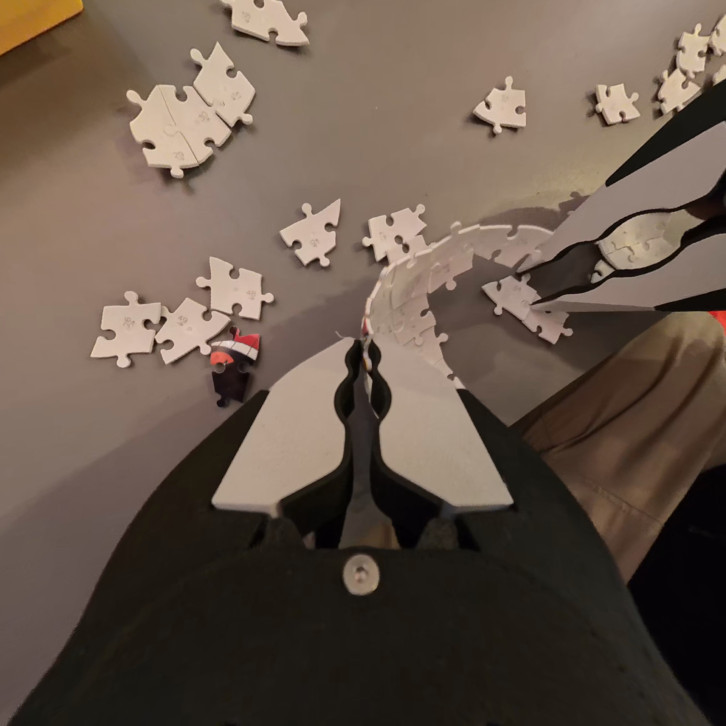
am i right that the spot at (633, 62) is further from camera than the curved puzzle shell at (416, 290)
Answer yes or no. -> yes
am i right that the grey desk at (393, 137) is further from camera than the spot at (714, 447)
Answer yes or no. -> no
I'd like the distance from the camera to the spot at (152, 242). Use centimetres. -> 16.2 cm
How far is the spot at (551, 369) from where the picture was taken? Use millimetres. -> 225 mm
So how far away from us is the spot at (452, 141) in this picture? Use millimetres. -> 199 mm
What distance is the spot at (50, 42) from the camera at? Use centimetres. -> 14.8 cm
